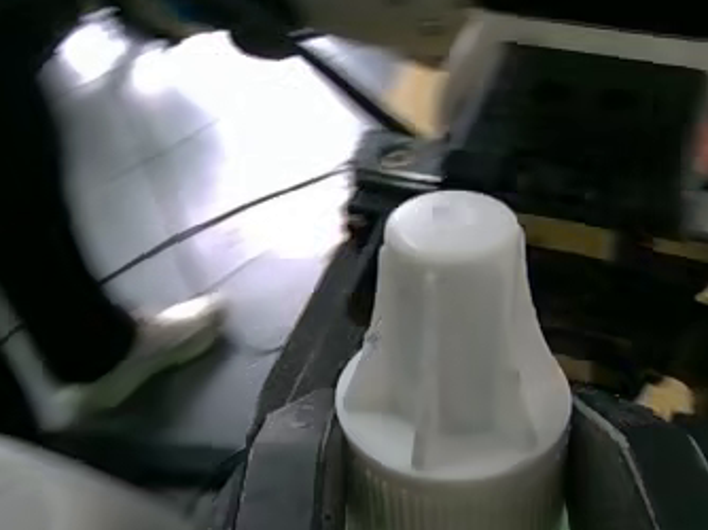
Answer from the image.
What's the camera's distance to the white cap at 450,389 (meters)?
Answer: about 0.084 m
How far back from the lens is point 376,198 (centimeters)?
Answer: about 14.8 cm
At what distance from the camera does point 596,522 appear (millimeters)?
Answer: about 82 mm
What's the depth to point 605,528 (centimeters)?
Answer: about 7.9 cm
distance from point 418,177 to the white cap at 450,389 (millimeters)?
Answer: about 68 mm
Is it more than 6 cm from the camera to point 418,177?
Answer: yes
